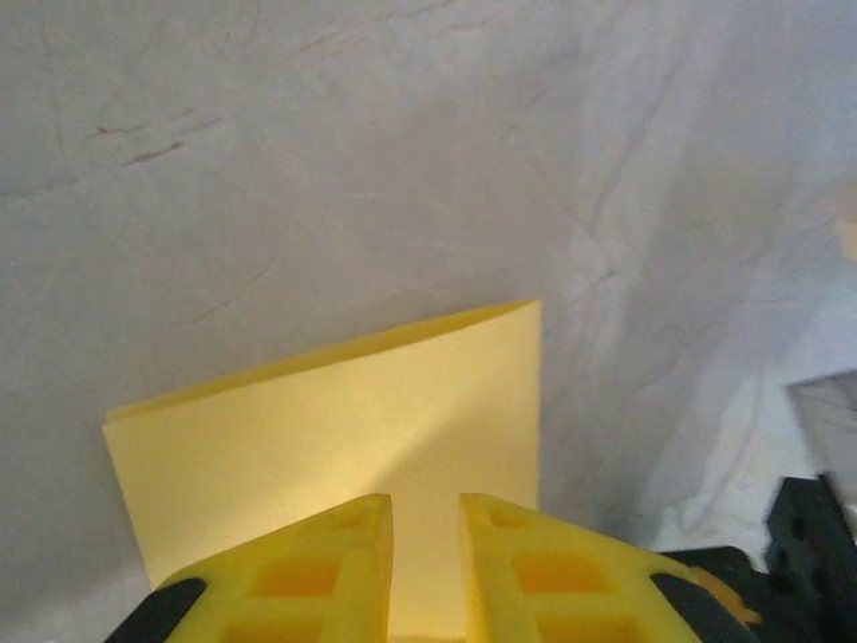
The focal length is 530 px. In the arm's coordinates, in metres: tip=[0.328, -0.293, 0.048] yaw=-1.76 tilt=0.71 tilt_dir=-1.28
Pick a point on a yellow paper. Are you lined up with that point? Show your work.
Yellow paper: pixel (418, 414)
Where the gripper would land if lowered straight down: (347, 469)
Gap right in the picture ≈ 0.019 m
Gap up in the picture ≈ 0.009 m
Picture right, in the arm's axes = (cos(yaw), sin(yaw)) = (cos(-1.76), sin(-1.76)) = (-0.188, -0.982)
Picture up, in the arm's axes = (-sin(yaw), cos(yaw)) = (0.982, -0.188)
Move = gap right × picture right + gap up × picture up = 0.019 × (-0.188, -0.982) + 0.009 × (0.982, -0.188) = (0.005, -0.020) m
Target = tip + move = (0.328, -0.293) + (0.005, -0.020) = (0.333, -0.313) m
Distance to move = √(0.005² + (-0.020)²) = 0.021 m
Lined up (within 0.02 m)? 0.021 ≥ 0.02, so no
